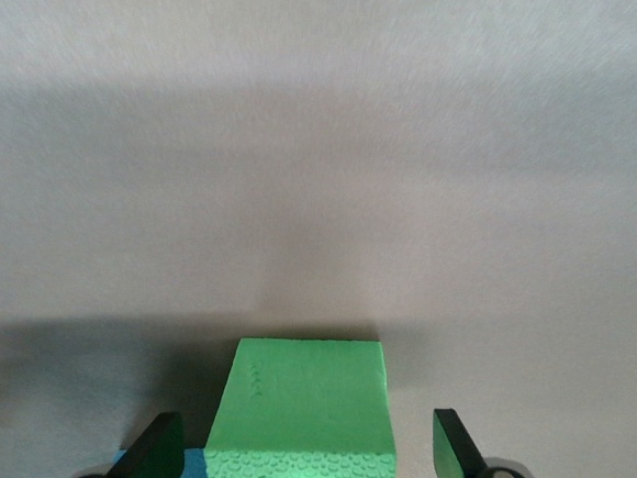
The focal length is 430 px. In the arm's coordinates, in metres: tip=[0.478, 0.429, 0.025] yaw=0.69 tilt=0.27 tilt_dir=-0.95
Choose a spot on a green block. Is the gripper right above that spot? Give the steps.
Green block: at (301, 447)
Going straight down, the gripper lands at: (308, 418)
Gap right in the picture ≈ 0.001 m
Gap up in the picture ≈ 0.021 m, ignoring height (the point only appears below the landing spot because of the viewpoint)
Picture right, in the arm's axes = (cos(yaw), sin(yaw)) = (cos(0.69), sin(0.69)) = (0.771, 0.637)
Picture up, in the arm's axes = (-sin(yaw), cos(yaw)) = (-0.637, 0.771)
Move = gap right × picture right + gap up × picture up = 0.001 × (0.771, 0.637) + 0.021 × (-0.637, 0.771) = (-0.013, 0.017) m
New position = tip + move = (0.478, 0.429) + (-0.013, 0.017) = (0.465, 0.446) m
Length of the move = √((-0.013)² + 0.017²) = 0.021 m
Lined up (within 0.02 m)? 0.021 ≥ 0.02, so no
